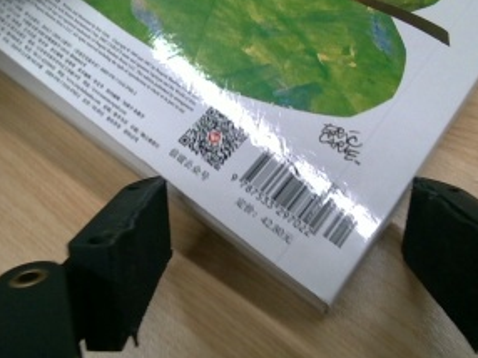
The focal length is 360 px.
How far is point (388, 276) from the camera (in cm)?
10.1
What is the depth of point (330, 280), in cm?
9.0
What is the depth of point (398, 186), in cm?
9.6
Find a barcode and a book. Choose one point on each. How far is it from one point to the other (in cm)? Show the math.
Barcode: pixel (271, 176), depth ≈ 10.1 cm
Book: pixel (278, 96), depth ≈ 10.9 cm
Offset in the image plane ≈ 2.4 cm
Depth offset = 10.9 − 10.1 = 0.8 cm
Distance = √(offset in the image plane² + depth offset²) = √(2.4² + 0.8²) = 2.5 cm
